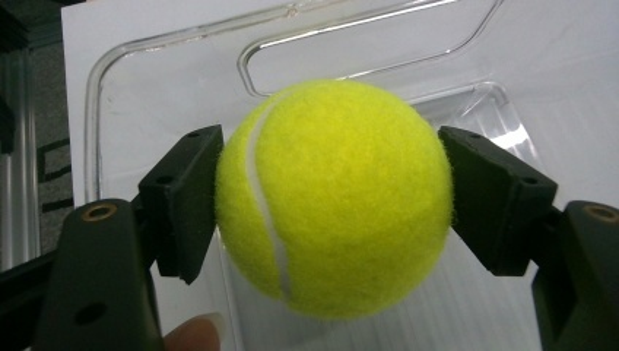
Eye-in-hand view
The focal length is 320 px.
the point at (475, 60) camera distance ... 6.3 inches
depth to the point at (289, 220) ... 3.1 inches
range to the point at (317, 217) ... 3.1 inches
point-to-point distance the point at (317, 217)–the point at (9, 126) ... 46.1 inches
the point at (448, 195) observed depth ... 3.6 inches
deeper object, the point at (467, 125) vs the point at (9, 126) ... The point at (9, 126)
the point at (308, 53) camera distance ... 6.6 inches
